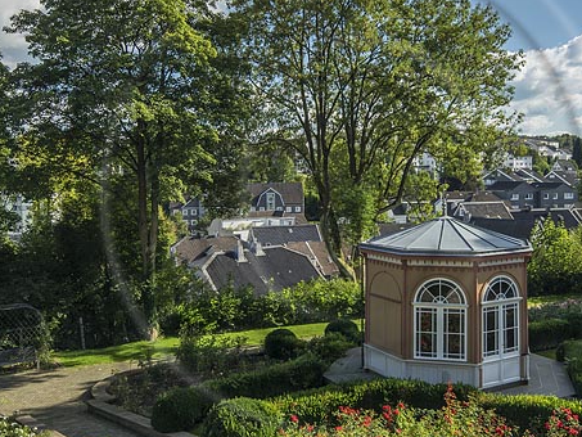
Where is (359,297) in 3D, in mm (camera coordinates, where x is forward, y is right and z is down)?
(24118, 2687, 3007)

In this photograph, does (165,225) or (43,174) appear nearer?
(43,174)

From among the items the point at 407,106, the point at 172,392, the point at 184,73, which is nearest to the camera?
the point at 172,392

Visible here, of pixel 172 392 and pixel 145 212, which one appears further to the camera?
pixel 145 212

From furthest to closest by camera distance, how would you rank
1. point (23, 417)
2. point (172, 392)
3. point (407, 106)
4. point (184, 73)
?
point (407, 106) → point (184, 73) → point (23, 417) → point (172, 392)

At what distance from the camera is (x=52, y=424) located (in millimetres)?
13539

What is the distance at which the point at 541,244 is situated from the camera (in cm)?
3071

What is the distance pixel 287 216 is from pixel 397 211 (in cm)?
1357

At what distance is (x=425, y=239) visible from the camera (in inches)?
548

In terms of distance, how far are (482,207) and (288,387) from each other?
181 ft

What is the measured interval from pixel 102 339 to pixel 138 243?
356 cm

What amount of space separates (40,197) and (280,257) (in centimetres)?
1841

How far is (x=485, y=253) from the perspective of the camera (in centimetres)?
1290

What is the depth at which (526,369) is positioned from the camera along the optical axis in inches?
544

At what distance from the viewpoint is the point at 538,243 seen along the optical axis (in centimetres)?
3110

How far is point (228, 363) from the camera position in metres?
16.7

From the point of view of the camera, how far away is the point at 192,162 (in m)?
20.2

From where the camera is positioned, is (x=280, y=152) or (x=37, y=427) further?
(x=280, y=152)

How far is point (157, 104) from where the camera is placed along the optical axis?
1862 centimetres

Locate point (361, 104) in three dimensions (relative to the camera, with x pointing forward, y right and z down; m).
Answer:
(24.77, 2.89, -4.61)

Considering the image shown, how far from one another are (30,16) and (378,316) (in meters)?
14.0

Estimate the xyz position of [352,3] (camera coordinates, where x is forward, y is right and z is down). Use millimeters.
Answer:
(22579, 2315, -7972)

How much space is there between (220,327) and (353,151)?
8555 millimetres
